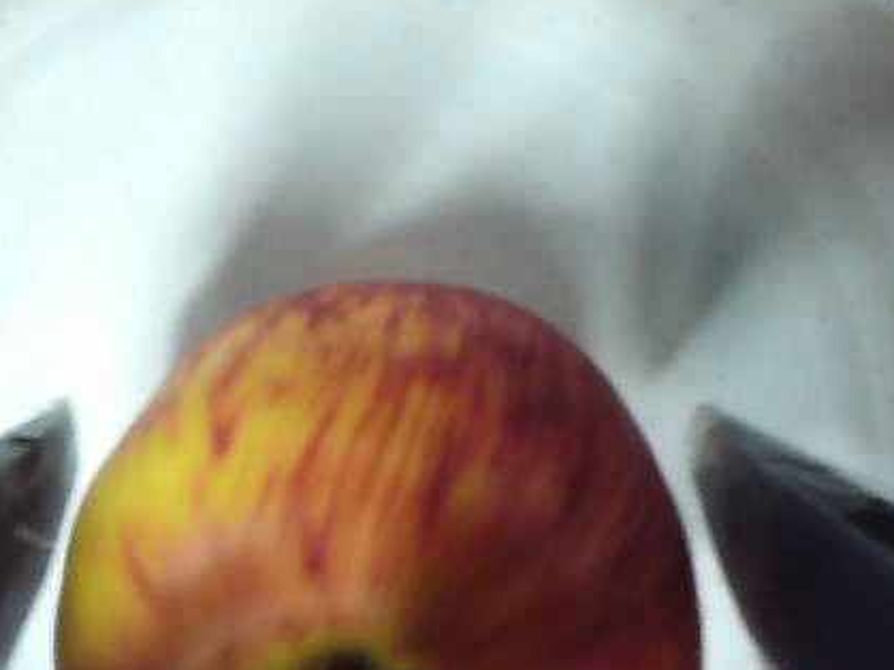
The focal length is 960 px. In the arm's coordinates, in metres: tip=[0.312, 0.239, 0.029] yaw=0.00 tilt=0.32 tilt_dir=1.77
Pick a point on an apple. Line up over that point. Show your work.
Apple: at (382, 525)
Where the gripper would land: (387, 432)
Error right in the image ≈ 0.003 m
Error up in the image ≈ 0.005 m (measured in the arm's xy plane; from this camera angle, the point appears below the landing spot)
Image right, in the arm's axes = (cos(yaw), sin(yaw)) = (cos(0.00), sin(0.00)) = (1.000, 0.000)
Image up, in the arm's axes = (-sin(yaw), cos(yaw)) = (0.000, 1.000)
Move = error right × image right + error up × image up = 0.003 × (1.000, 0.000) + 0.005 × (0.000, 1.000) = (0.003, 0.005) m
Target = tip + move = (0.312, 0.239) + (0.003, 0.005) = (0.315, 0.244) m
Distance to move = √(0.003² + 0.005²) = 0.006 m
Lined up to begin with (within 0.02 m)? 0.006 < 0.02, so yes
